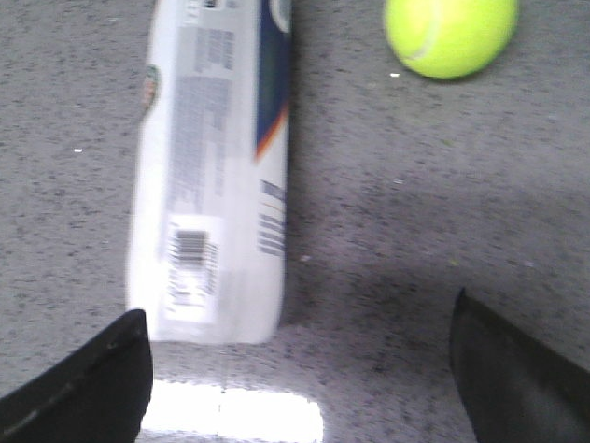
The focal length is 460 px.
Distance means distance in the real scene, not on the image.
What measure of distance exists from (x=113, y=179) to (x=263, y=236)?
0.413 feet

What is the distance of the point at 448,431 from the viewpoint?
9.48 inches

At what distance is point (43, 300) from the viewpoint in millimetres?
273

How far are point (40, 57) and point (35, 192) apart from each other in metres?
0.095

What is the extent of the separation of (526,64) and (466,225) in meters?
0.107

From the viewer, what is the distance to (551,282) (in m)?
0.251

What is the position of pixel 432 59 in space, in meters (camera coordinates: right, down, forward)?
(0.073, -0.086, 0.245)

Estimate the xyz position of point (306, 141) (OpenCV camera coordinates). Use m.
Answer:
(0.007, -0.049, 0.280)

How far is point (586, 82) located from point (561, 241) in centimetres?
9.8

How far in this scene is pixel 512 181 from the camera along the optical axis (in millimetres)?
264

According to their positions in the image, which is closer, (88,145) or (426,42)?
(426,42)

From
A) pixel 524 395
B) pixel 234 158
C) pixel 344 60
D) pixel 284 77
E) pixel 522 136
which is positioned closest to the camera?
pixel 524 395

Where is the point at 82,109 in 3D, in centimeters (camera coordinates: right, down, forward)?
(-13.7, -7.2, 29.7)

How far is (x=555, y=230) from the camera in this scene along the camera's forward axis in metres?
0.256

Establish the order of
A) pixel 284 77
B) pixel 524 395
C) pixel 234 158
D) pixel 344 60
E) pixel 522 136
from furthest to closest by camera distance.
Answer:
pixel 344 60 > pixel 522 136 > pixel 284 77 > pixel 234 158 > pixel 524 395

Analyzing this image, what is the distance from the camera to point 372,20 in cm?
29.4

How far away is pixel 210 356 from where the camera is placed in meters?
0.258

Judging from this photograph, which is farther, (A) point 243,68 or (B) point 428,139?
(B) point 428,139

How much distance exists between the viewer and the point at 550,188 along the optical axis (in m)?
0.262

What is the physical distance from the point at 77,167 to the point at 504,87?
0.872 feet

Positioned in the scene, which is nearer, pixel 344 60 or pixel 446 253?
pixel 446 253

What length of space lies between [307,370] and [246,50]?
6.64 inches

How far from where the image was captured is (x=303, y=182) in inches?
10.80
